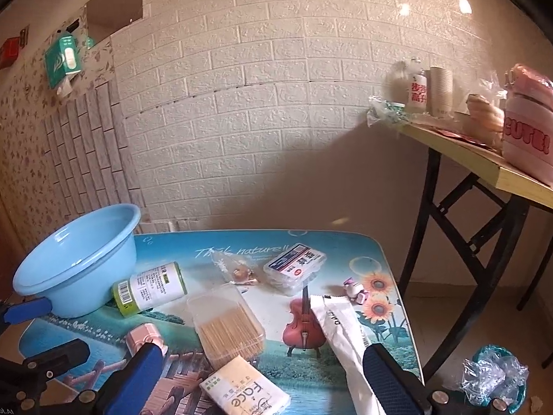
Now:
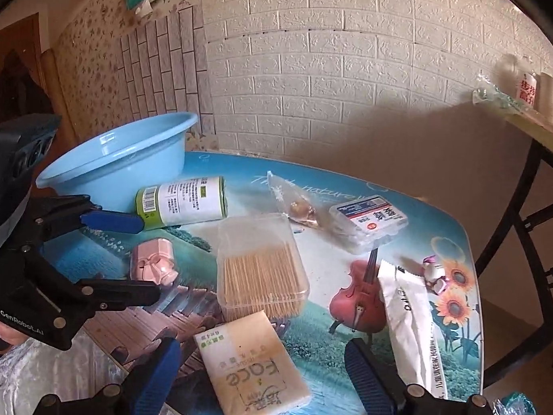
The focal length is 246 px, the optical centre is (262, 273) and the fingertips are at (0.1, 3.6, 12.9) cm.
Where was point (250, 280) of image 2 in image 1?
[222, 337]
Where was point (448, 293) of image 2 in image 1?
[370, 300]
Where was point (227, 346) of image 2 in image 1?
[224, 383]
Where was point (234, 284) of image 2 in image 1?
[212, 343]
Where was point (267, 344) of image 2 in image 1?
[249, 374]
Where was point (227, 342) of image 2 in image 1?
[224, 381]
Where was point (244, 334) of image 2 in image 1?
[232, 373]
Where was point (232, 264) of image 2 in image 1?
[205, 330]
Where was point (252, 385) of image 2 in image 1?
[249, 402]
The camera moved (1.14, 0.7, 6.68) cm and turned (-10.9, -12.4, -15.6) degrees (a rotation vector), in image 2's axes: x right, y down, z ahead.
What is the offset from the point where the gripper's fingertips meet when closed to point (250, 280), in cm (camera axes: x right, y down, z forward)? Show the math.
Same point in image 1: (222, 337)
Lens distortion: too large to triangulate
Depth ≈ 16.4 cm
Right of the camera = (x - centre x) · depth / focal length = (250 - 262) · 16.4 / 246 = -0.8 cm
Down from the camera = (y - centre y) · depth / focal length = (280 - 273) · 16.4 / 246 = 0.5 cm
From the fingertips = (right, down, depth) - fingertips = (-0.8, 0.5, 16.4) - (0.1, 3.6, 12.9) = (-0.9, -3.1, 3.5) cm
Would the fingertips close on that exact spot? no
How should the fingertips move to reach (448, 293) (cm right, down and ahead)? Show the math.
Same point in image 1: (370, 300)
Lens distortion: too large to triangulate
Depth ≈ 16.2 cm
Right of the camera ≈ 15.6 cm
Down from the camera ≈ 1.7 cm
From the fingertips = (right, down, depth) - fingertips = (15.6, 1.7, 16.2) - (0.1, 3.6, 12.9) = (15.5, -1.9, 3.3) cm
Would the fingertips close on that exact spot? no
